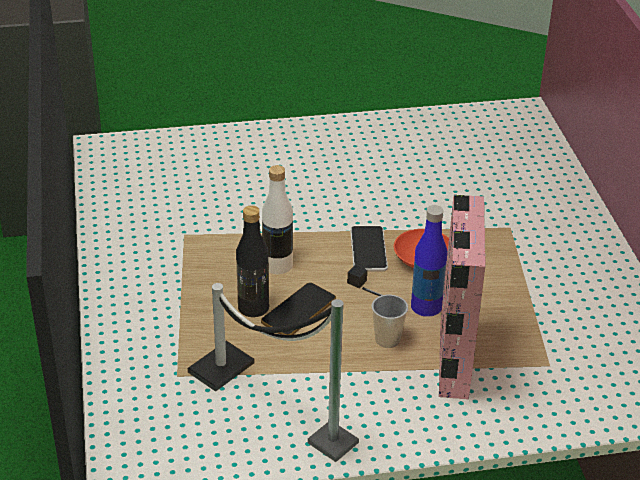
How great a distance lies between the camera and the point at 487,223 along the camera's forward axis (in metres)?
2.60

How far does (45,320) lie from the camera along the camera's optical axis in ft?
5.65

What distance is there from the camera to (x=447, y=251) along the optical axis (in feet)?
7.54

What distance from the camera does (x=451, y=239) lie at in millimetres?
2113

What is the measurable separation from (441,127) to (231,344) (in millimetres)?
879

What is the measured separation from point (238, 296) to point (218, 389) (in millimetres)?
216

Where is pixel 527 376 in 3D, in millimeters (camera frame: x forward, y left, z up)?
(2244, -374, -246)

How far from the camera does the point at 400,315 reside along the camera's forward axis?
7.363ft

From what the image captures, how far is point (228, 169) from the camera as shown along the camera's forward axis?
2739 millimetres

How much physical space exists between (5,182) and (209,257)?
123.3 centimetres

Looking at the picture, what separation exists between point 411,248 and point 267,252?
0.36 metres

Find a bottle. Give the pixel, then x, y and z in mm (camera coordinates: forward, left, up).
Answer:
(430, 266), at (2289, -203, -49)

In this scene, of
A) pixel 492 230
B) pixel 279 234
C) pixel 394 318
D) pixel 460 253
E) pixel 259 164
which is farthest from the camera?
pixel 259 164

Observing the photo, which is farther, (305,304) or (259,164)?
(259,164)

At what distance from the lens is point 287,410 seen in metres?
2.17

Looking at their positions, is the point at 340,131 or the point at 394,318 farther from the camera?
the point at 340,131

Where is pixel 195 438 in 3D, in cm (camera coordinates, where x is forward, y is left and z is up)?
(211.4, 21.2, -33.7)

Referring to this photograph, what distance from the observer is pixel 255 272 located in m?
2.29
